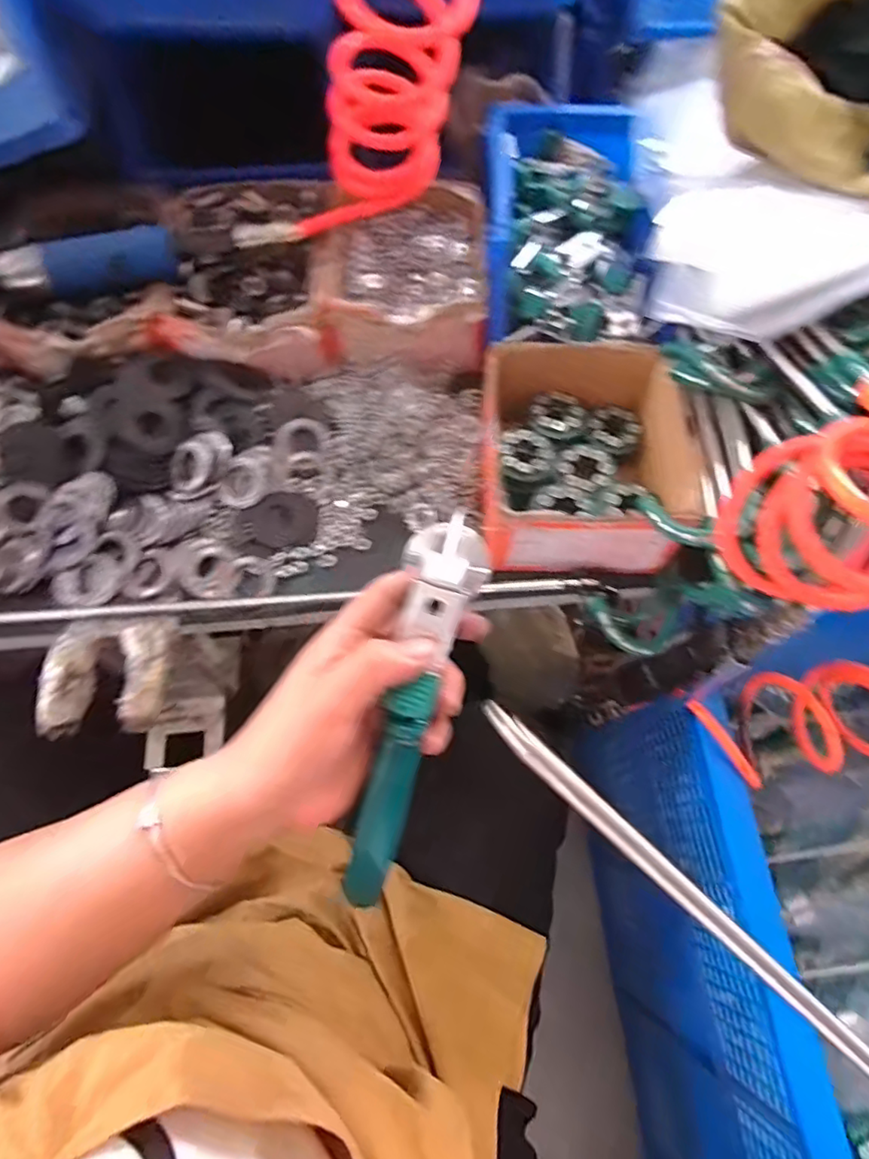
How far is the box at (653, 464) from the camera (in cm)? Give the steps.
Opposite edges: (594, 342), (594, 569)
True size across the view ≈ 16.8 cm
Size in the image = 569 − 342 = 227 px
Focal length ≈ 590 px
Distance from the camera = focal length × true size ÷ size in the image = 590 × 16.8 ÷ 227 = 43.7 cm
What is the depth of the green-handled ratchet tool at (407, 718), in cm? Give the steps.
Opposite edges: (451, 516), (379, 898)
True size across the view ≈ 19.0 cm
Size in the image = √((451 − 379)² + (898 − 516)²) = 389 px
Distance from the camera = focal length × true size ÷ size in the image = 590 × 19.0 ÷ 389 = 28.8 cm
